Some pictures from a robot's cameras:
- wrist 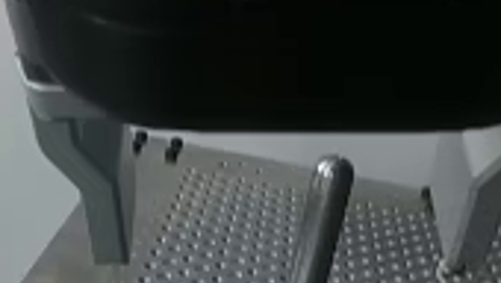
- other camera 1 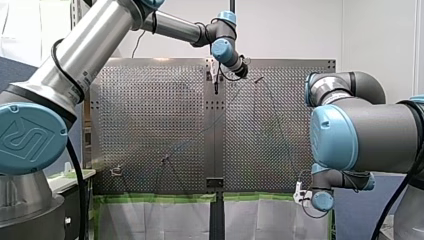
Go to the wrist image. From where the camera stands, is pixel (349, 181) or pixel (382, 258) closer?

Pixel (349, 181).

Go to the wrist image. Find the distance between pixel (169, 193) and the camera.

636 mm.

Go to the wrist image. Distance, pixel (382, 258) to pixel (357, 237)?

35 mm.

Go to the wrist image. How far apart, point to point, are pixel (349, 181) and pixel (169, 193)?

395 mm.

